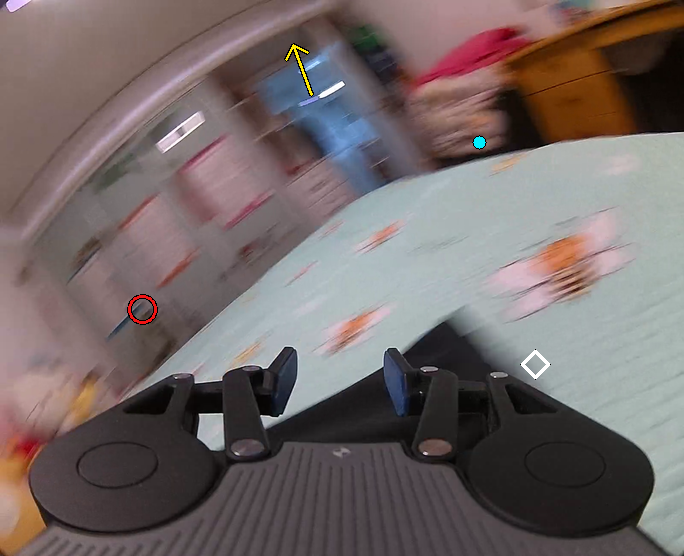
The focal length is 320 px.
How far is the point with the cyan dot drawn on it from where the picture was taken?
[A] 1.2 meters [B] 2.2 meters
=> A
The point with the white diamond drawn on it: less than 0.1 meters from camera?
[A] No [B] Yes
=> A
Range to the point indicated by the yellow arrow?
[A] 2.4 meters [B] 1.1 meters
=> A
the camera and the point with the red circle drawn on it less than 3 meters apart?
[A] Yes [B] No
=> A
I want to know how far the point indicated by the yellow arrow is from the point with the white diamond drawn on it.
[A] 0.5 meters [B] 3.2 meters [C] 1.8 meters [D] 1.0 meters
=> B
